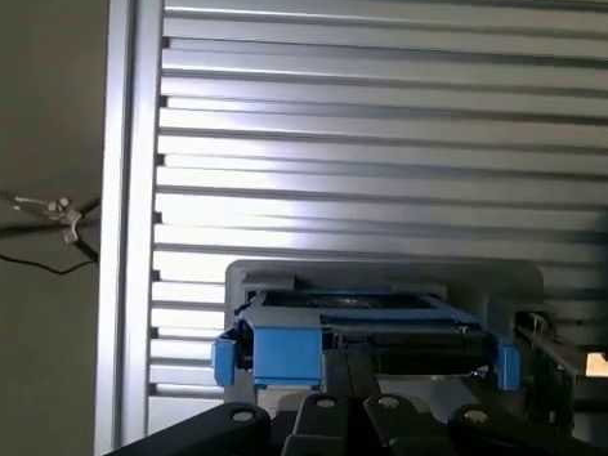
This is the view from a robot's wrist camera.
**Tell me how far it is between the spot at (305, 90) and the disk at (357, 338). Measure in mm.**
about 204 mm

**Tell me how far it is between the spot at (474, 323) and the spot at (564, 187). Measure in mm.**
about 184 mm

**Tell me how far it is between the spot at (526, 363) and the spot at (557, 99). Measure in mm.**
about 181 mm

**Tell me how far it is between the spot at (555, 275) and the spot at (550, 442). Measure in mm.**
about 287 mm

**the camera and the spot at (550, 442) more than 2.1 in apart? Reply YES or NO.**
YES

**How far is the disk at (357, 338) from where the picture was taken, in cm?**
about 19.6 cm

